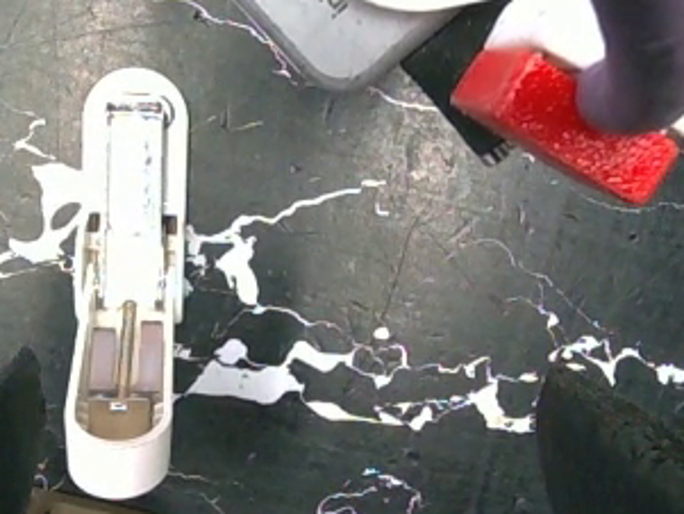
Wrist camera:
Input: How far is the stapler @ x=126, y=312 from where the picture was taken? Answer in a sentence.
Output: It's about 215 mm away.
Input: Estimate depth: the point at x=676, y=494. Answer in a sentence.
Output: That's 95 mm.
Input: What's the range from the camera to the point at x=85, y=139? Tell me briefly.
Output: Somewhere near 233 mm.
Input: What distance is the point at x=335, y=133 from the camera at? Tell me briefly.
Output: 251 mm.
